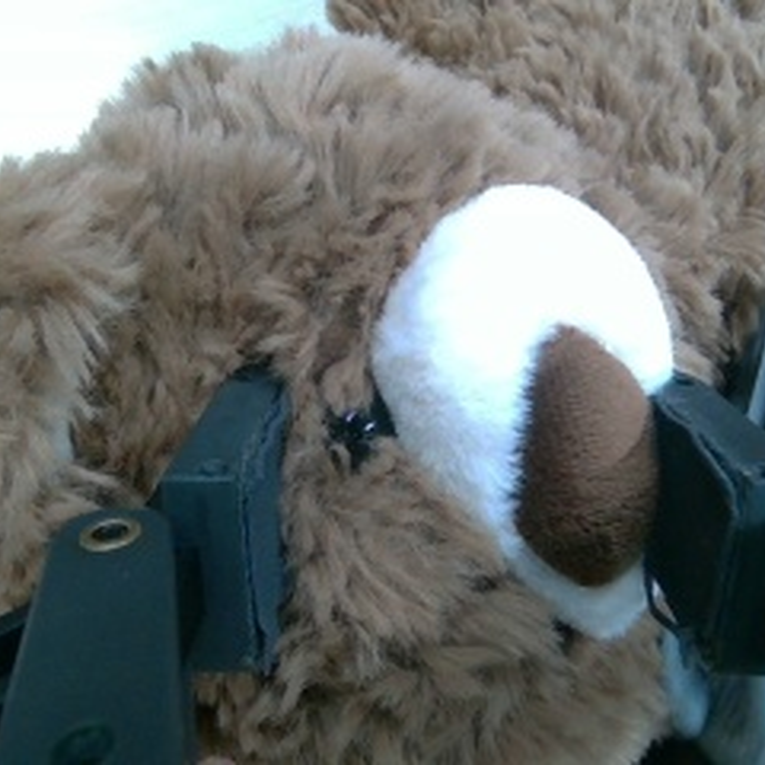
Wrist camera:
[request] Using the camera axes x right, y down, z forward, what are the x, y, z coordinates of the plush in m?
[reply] [0.012, -0.029, 0.114]
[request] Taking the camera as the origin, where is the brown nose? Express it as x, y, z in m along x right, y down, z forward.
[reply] [0.027, 0.010, 0.098]
